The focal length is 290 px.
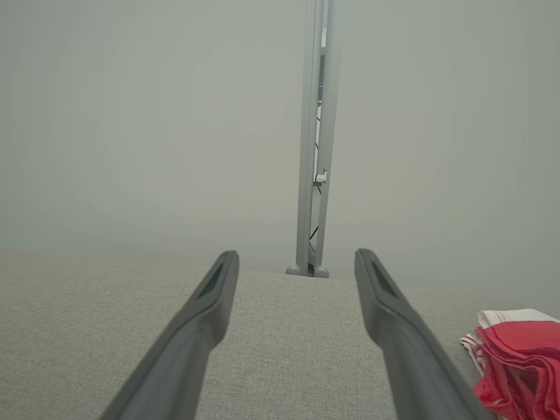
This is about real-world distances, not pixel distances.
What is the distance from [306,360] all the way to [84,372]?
0.713ft

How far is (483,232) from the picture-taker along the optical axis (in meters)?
0.647

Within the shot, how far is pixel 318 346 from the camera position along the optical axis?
0.309 meters

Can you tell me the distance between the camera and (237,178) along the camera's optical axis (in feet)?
2.303

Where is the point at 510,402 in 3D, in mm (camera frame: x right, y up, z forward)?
(184, -154, 213)

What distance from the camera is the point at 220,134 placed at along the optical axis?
67.4cm

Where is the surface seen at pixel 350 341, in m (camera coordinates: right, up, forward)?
(0.079, -0.147, 0.317)

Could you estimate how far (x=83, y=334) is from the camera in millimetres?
330

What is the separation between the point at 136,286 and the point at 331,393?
32.2 centimetres

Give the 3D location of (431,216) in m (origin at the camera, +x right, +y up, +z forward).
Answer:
(0.355, -0.015, 0.658)

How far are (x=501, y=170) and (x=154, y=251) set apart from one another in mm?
872

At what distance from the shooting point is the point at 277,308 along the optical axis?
0.378 metres

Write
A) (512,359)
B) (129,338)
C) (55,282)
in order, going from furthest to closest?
(55,282) > (129,338) > (512,359)

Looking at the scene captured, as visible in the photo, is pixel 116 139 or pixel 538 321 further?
pixel 116 139

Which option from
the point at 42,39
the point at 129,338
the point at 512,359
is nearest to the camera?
the point at 512,359

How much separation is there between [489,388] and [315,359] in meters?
0.157

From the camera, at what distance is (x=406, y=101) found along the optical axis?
1.959 feet

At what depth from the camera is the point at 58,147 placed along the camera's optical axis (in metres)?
0.727

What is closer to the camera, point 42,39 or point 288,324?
point 288,324

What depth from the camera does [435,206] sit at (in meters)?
0.649

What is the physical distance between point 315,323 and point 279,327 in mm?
45

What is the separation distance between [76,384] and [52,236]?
72.2cm
